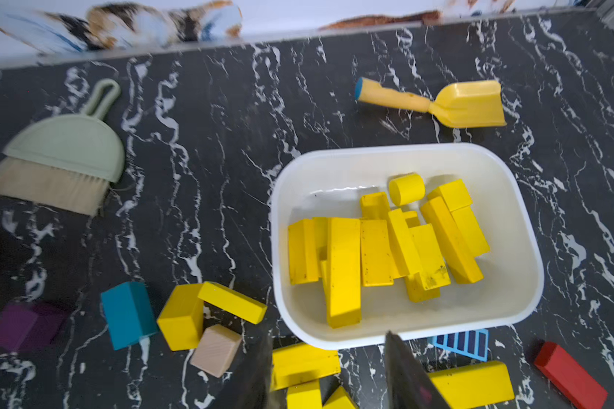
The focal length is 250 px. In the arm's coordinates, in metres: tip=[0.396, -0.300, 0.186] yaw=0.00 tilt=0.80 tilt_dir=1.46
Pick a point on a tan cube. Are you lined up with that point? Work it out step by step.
Tan cube: at (214, 354)
Going straight down, the gripper lands at: (312, 317)
Gap right in the picture ≈ -0.085 m
Gap up in the picture ≈ -0.027 m
Picture right, in the arm's axes = (cos(yaw), sin(yaw)) = (cos(0.00), sin(0.00)) = (1.000, 0.000)
Picture up, in the arm's axes = (-sin(yaw), cos(yaw)) = (0.000, 1.000)
Move = gap right × picture right + gap up × picture up = -0.085 × (1.000, 0.000) + (-0.027) × (0.000, 1.000) = (-0.085, -0.027) m
New position = tip + move = (0.396, -0.300) + (-0.085, -0.027) = (0.311, -0.327) m
Distance to move = √((-0.085)² + (-0.027)²) = 0.089 m
Lined up (within 0.02 m)? 0.089 ≥ 0.02, so no
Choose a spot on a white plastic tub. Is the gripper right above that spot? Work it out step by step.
White plastic tub: at (322, 184)
Going straight down, the gripper lands at: (312, 317)
Gap right in the picture ≈ 0.008 m
Gap up in the picture ≈ 0.129 m
Picture right, in the arm's axes = (cos(yaw), sin(yaw)) = (cos(0.00), sin(0.00)) = (1.000, 0.000)
Picture up, in the arm's axes = (-sin(yaw), cos(yaw)) = (0.000, 1.000)
Move = gap right × picture right + gap up × picture up = 0.008 × (1.000, 0.000) + 0.129 × (0.000, 1.000) = (0.008, 0.129) m
New position = tip + move = (0.396, -0.300) + (0.008, 0.129) = (0.404, -0.171) m
Distance to move = √(0.008² + 0.129²) = 0.129 m
Lined up (within 0.02 m)? 0.129 ≥ 0.02, so no
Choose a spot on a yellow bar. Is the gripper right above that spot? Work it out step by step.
Yellow bar: at (471, 386)
Going straight down, the gripper lands at: (312, 317)
Gap right in the picture ≈ 0.156 m
Gap up in the picture ≈ -0.060 m
Picture right, in the arm's axes = (cos(yaw), sin(yaw)) = (cos(0.00), sin(0.00)) = (1.000, 0.000)
Picture up, in the arm's axes = (-sin(yaw), cos(yaw)) = (0.000, 1.000)
Move = gap right × picture right + gap up × picture up = 0.156 × (1.000, 0.000) + (-0.060) × (0.000, 1.000) = (0.156, -0.060) m
New position = tip + move = (0.396, -0.300) + (0.156, -0.060) = (0.552, -0.360) m
Distance to move = √(0.156² + (-0.060)²) = 0.167 m
Lined up (within 0.02 m)? 0.167 ≥ 0.02, so no
